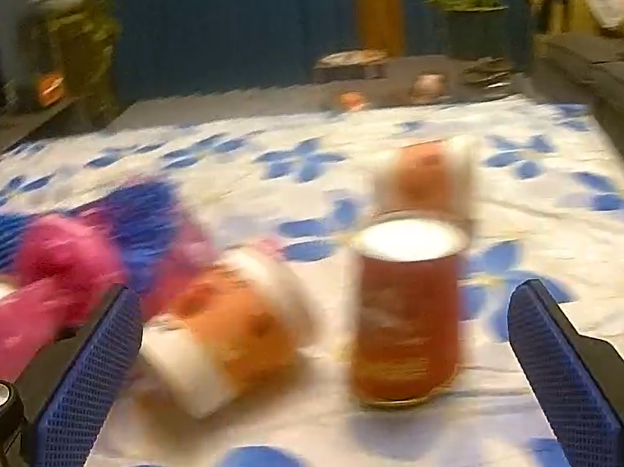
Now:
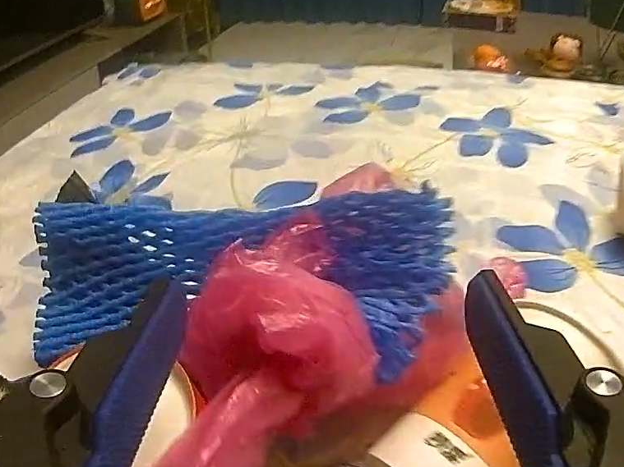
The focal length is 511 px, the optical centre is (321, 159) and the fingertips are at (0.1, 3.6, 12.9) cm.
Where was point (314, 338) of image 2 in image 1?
[71, 251]
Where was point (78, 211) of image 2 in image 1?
out of view
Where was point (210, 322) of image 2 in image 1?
[23, 255]
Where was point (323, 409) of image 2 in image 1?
[90, 305]
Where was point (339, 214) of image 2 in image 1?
[115, 201]
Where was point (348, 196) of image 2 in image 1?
[123, 190]
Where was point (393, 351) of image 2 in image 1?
[138, 277]
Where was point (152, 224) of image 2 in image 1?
[17, 222]
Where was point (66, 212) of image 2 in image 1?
out of view
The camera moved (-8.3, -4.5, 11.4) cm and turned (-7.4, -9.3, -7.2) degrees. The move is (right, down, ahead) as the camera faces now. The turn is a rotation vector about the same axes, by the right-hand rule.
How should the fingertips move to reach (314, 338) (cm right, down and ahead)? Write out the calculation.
Match in image 1: (71, 251)
Lens distortion: noticeable, but triangulation still works here
Without the rotation = (71, 251) rotated by (7.4, 9.3, 7.2) degrees = (164, 156)
Disparity in y = 156 − 338 = -182 px
Pixels from centre = 156 − 159 = -3 px
Depth = (focal length × move down − pixels from centre × move ahead) ÷ disparity = (511 × (-4.5) − (-3) × 11.4) ÷ (-182) = (-2299.5 − (-34.2)) ÷ (-182) = -2265.3 ÷ (-182) = 12.4 cm
Right of the camera ≈ -0.2 cm
Down from the camera ≈ 4.6 cm
Offset = (right, down, depth) − fingertips = (-0.2, 4.6, 12.4) − (0.1, 3.6, 12.9) = (-0.3, 1.0, -0.5) cm
Between the fingers? yes
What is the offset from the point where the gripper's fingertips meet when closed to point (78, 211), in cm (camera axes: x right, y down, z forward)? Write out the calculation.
Match in image 1: out of view, so can't triangulate
Depth ≈ 19.8 cm
Right of the camera ≈ -10.3 cm
Down from the camera ≈ 2.2 cm
Offset = (right, down, depth) − fingertips = (-10.3, 2.2, 19.8) − (0.1, 3.6, 12.9) = (-10.4, -1.4, 6.9) cm
Between the fingers? no
